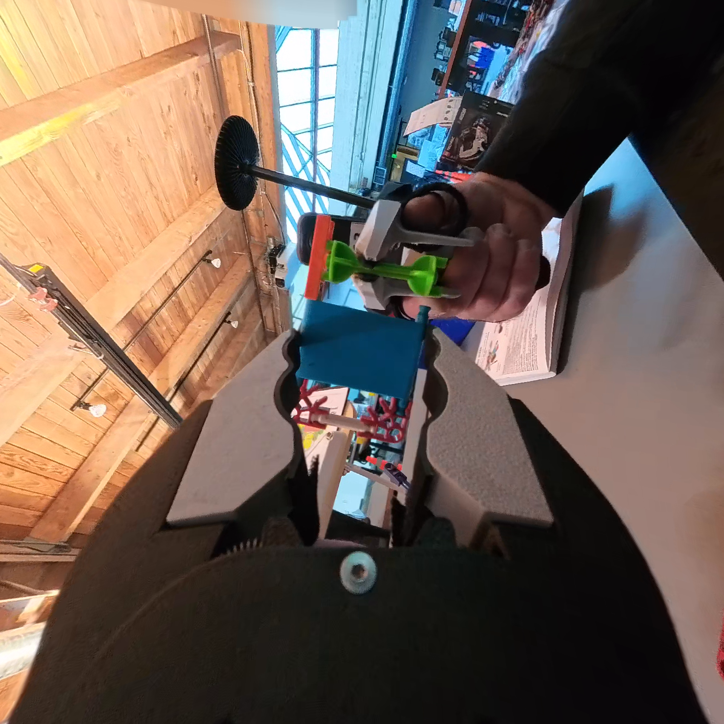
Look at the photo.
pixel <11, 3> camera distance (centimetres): 169
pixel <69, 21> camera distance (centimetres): 196
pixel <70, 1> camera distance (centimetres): 193
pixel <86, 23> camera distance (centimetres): 205
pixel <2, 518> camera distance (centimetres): 243
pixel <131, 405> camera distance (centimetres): 343
